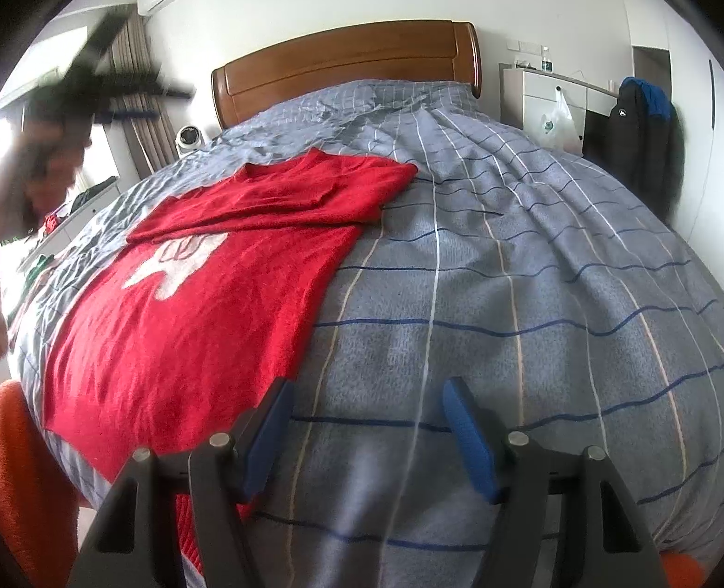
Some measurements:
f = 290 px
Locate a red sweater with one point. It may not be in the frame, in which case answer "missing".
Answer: column 195, row 287
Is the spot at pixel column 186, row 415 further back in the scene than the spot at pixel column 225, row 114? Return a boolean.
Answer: false
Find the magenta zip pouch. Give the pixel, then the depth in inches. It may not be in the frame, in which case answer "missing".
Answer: missing
